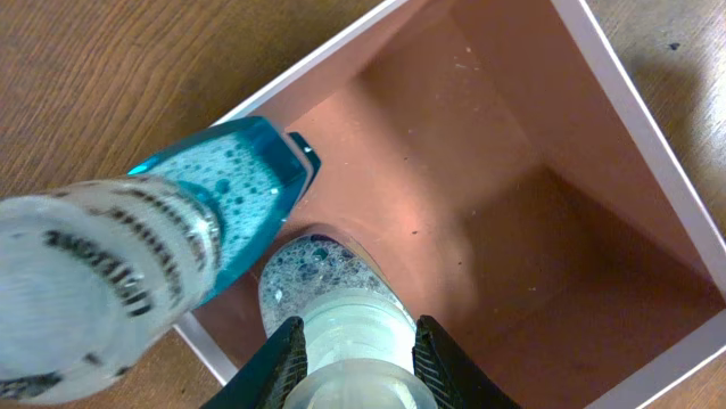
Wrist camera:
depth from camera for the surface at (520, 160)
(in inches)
9.0
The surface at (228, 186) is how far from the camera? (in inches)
3.7
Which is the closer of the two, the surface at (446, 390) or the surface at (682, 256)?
surface at (446, 390)
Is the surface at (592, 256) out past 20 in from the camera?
No.
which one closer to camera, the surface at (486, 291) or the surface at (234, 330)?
surface at (234, 330)
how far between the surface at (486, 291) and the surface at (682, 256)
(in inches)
4.0
